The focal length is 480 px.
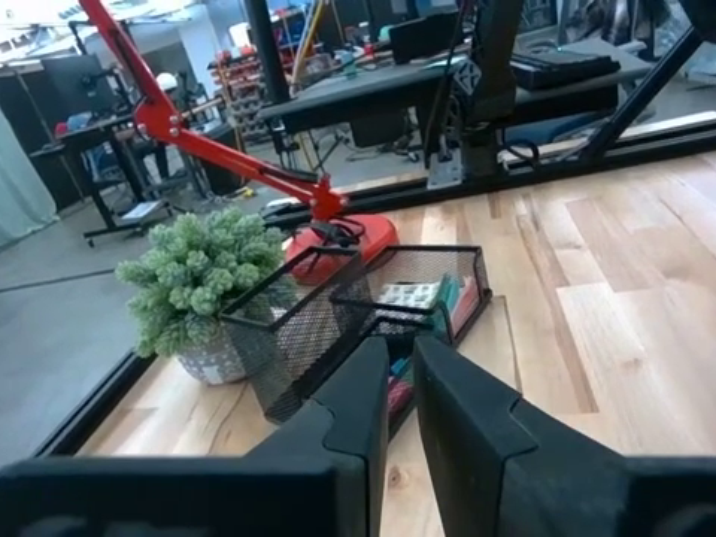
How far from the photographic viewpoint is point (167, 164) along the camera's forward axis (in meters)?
3.97

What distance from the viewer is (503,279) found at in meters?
0.49

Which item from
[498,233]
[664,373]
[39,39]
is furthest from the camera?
[39,39]

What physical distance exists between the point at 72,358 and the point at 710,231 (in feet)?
8.33

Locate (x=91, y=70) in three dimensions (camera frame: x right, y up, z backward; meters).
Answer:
(-2.122, 1.575, -3.813)

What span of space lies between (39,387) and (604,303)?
243.0cm

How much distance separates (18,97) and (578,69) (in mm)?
4749

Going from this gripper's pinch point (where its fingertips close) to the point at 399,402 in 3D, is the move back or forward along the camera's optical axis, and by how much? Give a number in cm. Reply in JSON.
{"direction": "forward", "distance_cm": 23.7}

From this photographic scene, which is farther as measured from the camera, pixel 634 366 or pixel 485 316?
pixel 485 316

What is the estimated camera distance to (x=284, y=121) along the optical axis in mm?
1137

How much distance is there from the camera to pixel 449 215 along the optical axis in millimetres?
672

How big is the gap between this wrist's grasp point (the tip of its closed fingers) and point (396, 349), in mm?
289

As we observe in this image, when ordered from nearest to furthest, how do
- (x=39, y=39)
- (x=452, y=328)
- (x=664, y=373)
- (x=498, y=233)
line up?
(x=664, y=373) → (x=452, y=328) → (x=498, y=233) → (x=39, y=39)

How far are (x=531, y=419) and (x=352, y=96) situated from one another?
1.09 m

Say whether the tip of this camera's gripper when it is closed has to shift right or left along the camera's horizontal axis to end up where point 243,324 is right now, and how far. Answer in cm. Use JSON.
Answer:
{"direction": "left", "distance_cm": 8.9}

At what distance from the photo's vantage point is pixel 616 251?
0.48 meters

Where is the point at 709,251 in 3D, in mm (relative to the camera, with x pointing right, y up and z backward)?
(322, 16, -441)

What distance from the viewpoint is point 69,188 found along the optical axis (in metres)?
4.51

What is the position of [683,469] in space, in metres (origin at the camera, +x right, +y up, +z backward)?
(0.024, -0.015, -0.035)

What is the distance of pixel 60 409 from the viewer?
76.20 inches

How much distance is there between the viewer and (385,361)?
0.09 m

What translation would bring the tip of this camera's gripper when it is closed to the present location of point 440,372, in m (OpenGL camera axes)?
(0.005, 0.001, 0.025)

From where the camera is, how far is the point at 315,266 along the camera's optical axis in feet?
1.40

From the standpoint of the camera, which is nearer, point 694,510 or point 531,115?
point 694,510

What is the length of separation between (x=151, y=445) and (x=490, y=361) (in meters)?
0.28

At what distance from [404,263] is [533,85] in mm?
658

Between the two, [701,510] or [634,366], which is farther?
[634,366]
